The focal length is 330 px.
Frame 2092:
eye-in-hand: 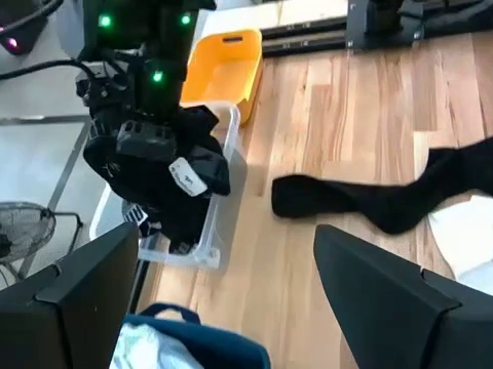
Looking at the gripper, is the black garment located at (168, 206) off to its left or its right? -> left
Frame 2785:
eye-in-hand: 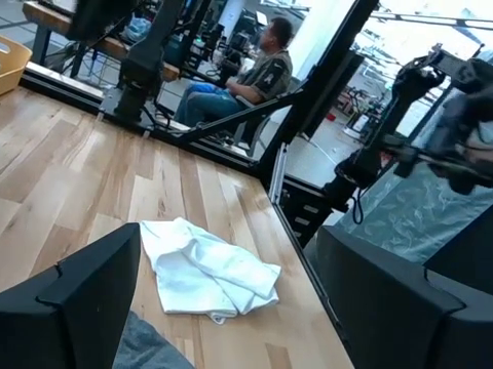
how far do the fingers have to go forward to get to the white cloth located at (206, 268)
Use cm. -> 26.7
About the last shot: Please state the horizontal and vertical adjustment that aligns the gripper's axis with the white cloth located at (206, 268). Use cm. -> left: 0.0, down: 18.6
